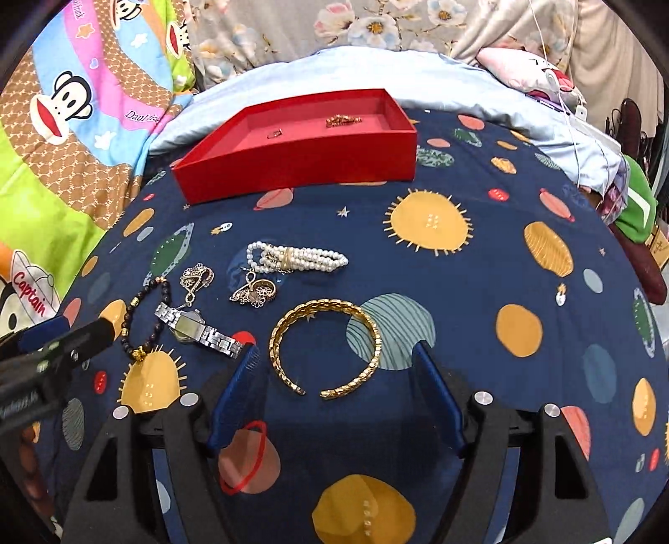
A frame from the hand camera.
Out of the point at (534, 327) and the point at (275, 194), which one is the farther away?
The point at (275, 194)
Out of the point at (447, 179) and the point at (485, 470), which one is the farther away?
The point at (447, 179)
Out of the point at (274, 266) and the point at (523, 360), which one is the farther away?
The point at (274, 266)
Let me know the depth of the point at (463, 330).
Roughly 13.3 cm
Can you estimate how far the point at (275, 194) is from the point at (274, 266)?
Roughly 9.7 cm
